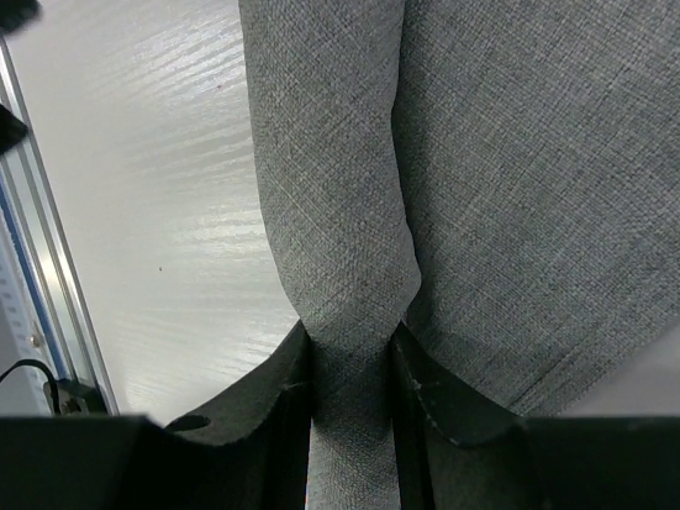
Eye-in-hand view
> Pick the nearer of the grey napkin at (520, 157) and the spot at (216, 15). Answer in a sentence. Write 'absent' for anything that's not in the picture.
Depth-wise, of the grey napkin at (520, 157) and the spot at (216, 15), the nearer is the grey napkin at (520, 157).
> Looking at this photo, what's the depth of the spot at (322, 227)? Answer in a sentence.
The image puts the spot at (322, 227) at a depth of 11.8 centimeters.
